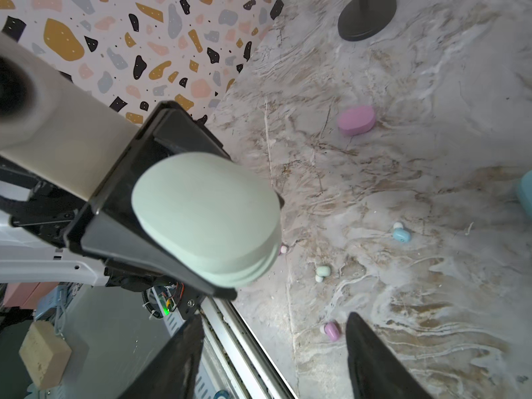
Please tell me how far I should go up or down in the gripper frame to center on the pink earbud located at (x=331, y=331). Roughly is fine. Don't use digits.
Down twenty centimetres
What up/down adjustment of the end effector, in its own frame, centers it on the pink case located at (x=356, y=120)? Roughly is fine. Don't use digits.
Up three centimetres
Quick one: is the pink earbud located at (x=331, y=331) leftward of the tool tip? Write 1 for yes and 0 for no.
0
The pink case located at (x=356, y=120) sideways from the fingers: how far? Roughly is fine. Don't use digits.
Right fourteen centimetres
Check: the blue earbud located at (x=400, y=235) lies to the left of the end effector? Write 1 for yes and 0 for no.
0
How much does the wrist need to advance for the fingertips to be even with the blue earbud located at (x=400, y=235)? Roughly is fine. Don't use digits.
Nineteen centimetres
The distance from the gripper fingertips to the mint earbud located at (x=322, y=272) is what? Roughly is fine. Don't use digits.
Twenty-six centimetres
